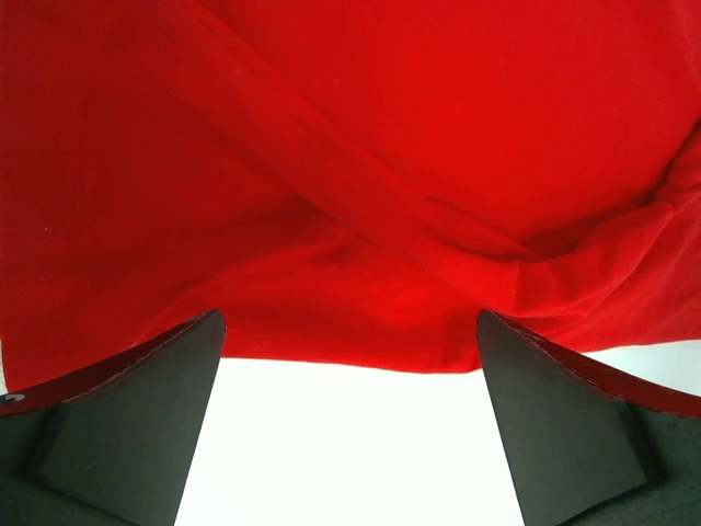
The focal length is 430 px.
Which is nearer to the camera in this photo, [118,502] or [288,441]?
[118,502]

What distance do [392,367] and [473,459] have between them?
0.128 meters

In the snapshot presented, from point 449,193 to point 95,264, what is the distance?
0.495 feet

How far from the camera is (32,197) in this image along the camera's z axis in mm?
133

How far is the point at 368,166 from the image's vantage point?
0.178m

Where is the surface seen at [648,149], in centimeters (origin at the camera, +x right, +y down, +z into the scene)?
(18.4, -7.5, 26.4)

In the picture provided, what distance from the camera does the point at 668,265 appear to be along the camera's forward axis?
0.311 metres

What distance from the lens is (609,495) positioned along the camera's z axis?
72 millimetres

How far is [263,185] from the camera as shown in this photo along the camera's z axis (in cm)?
16.3

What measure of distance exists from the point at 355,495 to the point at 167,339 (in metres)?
0.183

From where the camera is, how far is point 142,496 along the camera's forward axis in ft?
0.307

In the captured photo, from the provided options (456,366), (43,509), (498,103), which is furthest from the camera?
(456,366)

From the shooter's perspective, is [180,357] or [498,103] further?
[498,103]

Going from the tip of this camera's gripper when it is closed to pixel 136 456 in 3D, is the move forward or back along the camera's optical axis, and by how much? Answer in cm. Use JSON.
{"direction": "back", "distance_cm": 5.9}

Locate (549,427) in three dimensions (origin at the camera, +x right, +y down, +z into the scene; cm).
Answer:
(4.3, 3.5, 9.4)

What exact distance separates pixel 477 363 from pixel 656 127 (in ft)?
0.606

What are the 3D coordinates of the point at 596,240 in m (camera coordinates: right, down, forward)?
(0.141, -0.017, 0.247)

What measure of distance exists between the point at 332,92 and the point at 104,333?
121 millimetres

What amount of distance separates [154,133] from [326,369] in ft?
0.415

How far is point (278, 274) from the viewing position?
17.5 centimetres

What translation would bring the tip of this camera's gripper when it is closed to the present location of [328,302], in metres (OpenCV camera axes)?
(-0.009, -0.003, 0.040)

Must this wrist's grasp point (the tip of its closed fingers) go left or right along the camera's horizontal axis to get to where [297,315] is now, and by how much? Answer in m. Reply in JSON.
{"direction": "left", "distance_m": 0.022}

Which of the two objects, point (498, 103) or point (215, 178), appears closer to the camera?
point (215, 178)

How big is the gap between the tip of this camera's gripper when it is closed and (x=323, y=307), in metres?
0.042

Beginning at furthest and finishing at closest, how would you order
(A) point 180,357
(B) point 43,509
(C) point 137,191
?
(C) point 137,191 → (A) point 180,357 → (B) point 43,509

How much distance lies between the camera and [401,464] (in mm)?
257

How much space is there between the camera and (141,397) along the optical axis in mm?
92
